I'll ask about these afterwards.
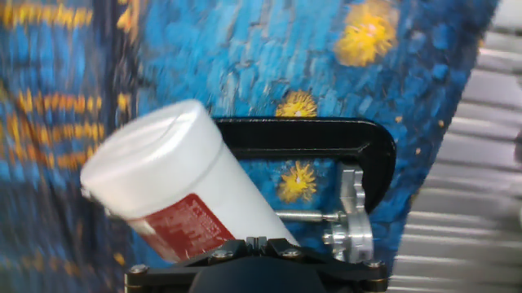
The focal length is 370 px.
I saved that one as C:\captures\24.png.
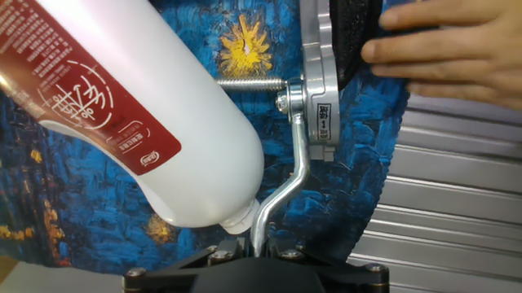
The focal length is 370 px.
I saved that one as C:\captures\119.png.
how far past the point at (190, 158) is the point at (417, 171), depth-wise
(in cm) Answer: 12.2 centimetres
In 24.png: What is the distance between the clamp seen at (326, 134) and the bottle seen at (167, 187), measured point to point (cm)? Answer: 18.2 centimetres
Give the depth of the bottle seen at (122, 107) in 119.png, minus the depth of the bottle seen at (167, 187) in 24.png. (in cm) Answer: -6.9 centimetres
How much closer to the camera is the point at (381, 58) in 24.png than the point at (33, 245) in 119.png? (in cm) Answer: 10.0 centimetres
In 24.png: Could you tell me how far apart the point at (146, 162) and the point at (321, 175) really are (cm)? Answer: 21.9 centimetres
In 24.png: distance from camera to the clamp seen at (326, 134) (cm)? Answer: 39.4 centimetres
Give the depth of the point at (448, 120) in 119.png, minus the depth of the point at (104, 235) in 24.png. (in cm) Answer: -12.8 centimetres
